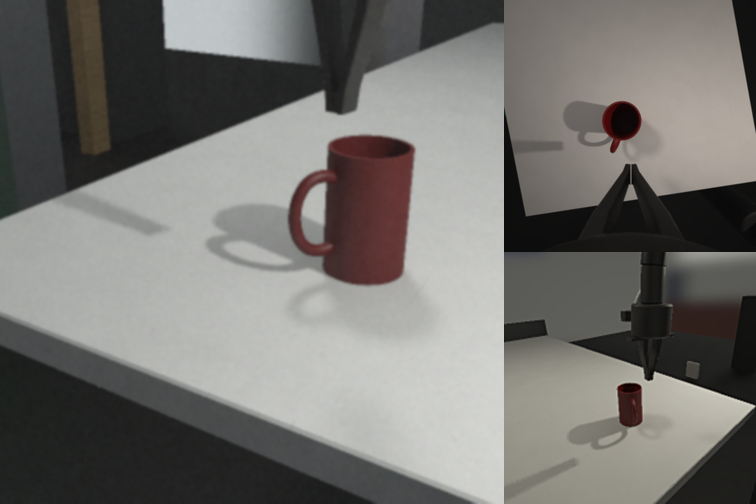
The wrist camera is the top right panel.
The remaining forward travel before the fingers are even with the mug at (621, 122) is 6 inches.
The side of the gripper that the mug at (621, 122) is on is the left.
